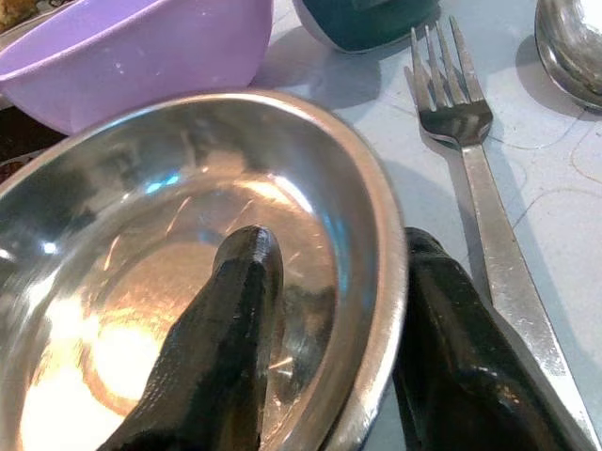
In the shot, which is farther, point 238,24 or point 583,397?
point 238,24

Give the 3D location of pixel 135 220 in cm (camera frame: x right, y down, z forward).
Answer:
(-6.8, 0.0, 16.0)

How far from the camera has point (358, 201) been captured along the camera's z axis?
104 mm

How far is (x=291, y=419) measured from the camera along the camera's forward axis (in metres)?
0.090

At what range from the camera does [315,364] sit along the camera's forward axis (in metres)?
0.099

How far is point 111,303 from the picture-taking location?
14.2 cm

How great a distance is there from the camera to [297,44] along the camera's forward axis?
8.75 inches

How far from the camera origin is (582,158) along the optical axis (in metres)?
0.112

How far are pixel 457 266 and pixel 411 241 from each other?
0.053 feet

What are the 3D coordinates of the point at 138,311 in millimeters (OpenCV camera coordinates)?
(-57, 33, 136)

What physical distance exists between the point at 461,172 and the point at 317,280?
58 millimetres

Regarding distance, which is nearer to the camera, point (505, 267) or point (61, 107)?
point (505, 267)

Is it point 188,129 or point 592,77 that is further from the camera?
point 188,129

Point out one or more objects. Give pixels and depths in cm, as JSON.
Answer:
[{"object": "fork", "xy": [471, 142], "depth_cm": 12.2}]

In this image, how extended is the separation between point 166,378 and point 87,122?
132 mm

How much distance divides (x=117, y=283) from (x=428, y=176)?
0.121 meters

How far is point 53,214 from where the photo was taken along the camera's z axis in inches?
5.99

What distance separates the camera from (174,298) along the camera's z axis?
135 mm
